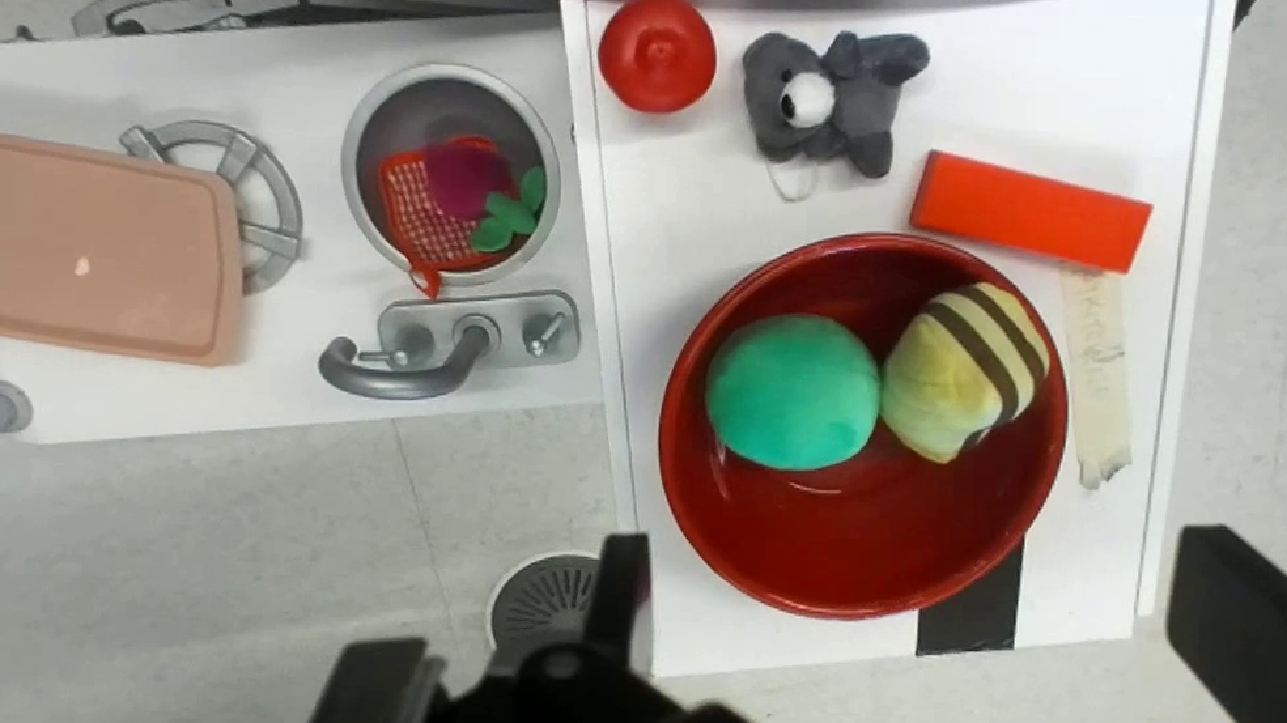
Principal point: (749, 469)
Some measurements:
Q: so where's the smooth mint-green ball relative to the camera? x, y, z please, in metres, axes x right, y down, z forward.
A: (0.019, -0.036, 0.355)
Q: Express the location of the crisp-edged orange-red bar relative to the camera as a 3D vector in metres, with the axes being x right, y down, z forward.
A: (0.096, -0.104, 0.377)
Q: Along the camera axes (x right, y down, z forward), how far is the plush toy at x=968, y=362 from the camera in each direction? Give signed values in metres.
A: (0.078, -0.035, 0.330)
Q: Determine the 3D coordinates of the fuzzy grey toy animal in the camera frame, defined as x right, y down, z forward, and express them in metres.
A: (0.028, -0.127, 0.334)
